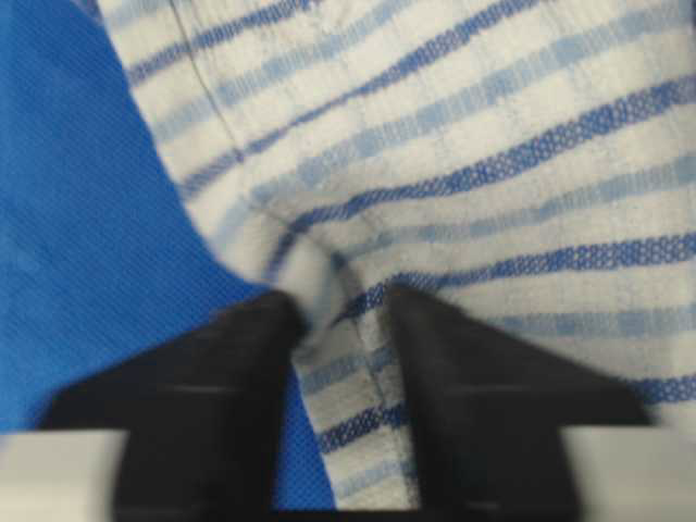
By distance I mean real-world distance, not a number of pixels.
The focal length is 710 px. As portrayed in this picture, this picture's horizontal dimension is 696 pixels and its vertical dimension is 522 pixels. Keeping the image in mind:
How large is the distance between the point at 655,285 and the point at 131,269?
0.414ft

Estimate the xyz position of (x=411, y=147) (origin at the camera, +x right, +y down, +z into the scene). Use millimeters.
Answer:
(16, -30, 170)

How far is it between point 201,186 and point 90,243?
0.102 ft

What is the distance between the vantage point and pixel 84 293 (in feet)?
0.582

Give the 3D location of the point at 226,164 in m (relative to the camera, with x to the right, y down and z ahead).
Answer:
(-0.030, -0.027, 0.180)

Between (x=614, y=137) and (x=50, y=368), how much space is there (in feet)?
0.479

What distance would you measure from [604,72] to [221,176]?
9.5 cm

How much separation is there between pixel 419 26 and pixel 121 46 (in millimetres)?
77

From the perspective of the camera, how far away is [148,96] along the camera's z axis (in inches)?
7.23

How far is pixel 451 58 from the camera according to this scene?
0.169m

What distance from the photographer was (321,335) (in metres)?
0.176

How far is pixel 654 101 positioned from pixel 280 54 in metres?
0.090

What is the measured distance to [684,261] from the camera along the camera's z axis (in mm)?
160

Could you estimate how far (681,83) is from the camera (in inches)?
6.28

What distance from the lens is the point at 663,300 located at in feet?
0.531

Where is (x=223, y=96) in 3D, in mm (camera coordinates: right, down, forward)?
(-31, -45, 182)

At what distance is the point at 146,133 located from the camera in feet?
0.594

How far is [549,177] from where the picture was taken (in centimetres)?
16.5
